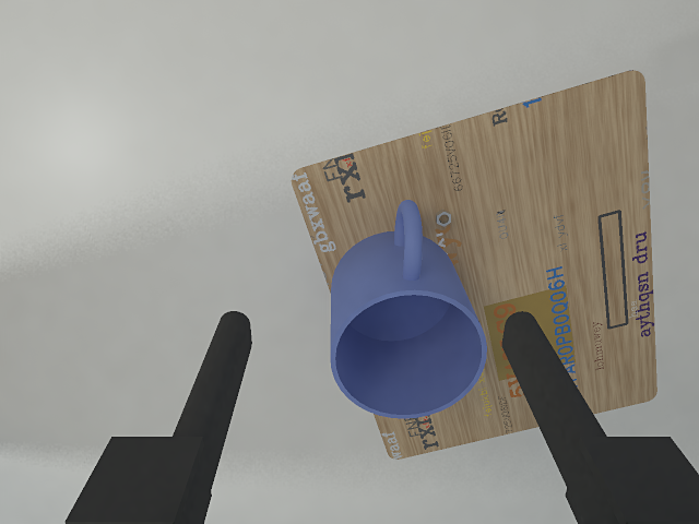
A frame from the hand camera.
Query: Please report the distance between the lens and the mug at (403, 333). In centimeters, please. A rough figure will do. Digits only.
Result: 39
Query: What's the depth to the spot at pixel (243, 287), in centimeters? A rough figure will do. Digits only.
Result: 38
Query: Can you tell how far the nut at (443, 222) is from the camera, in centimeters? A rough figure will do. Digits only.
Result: 35
